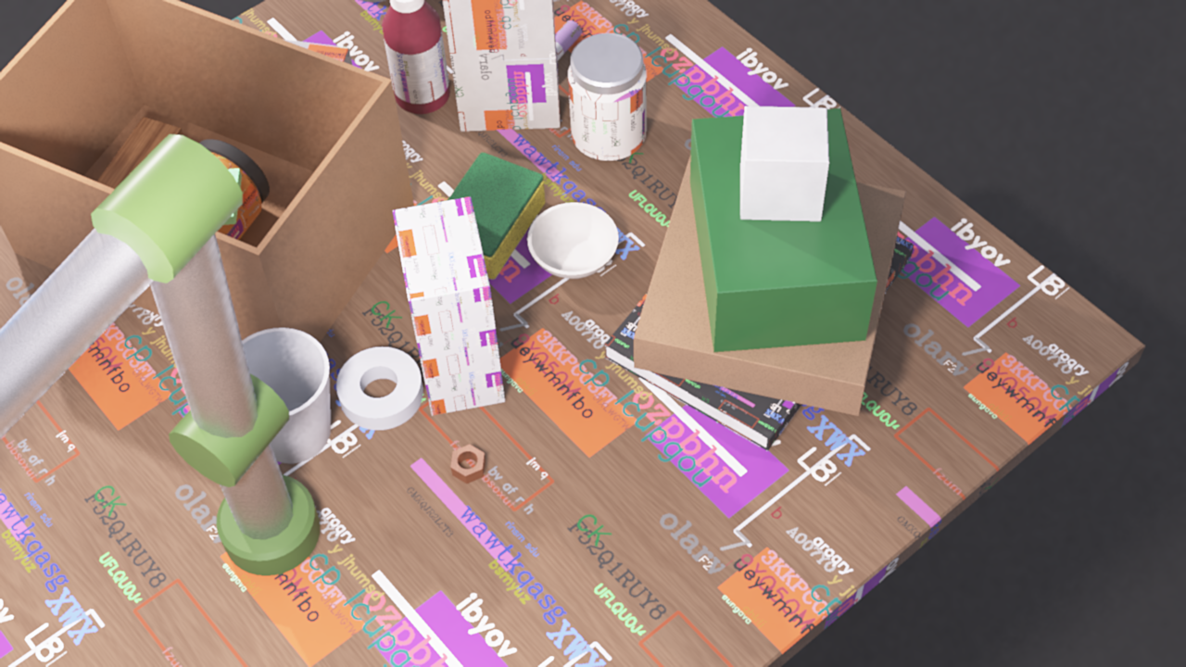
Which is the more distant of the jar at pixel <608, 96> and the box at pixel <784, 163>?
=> The jar.
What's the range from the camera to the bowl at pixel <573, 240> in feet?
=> 4.9 feet.
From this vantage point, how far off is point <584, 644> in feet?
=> 4.2 feet.
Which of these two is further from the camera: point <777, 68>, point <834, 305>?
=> Point <777, 68>.
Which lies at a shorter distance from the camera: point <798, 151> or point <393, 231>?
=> Point <798, 151>.
